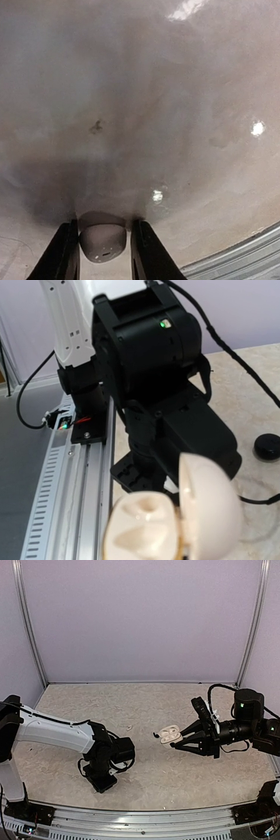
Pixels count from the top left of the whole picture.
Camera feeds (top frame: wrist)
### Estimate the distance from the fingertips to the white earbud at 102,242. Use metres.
0.006 m

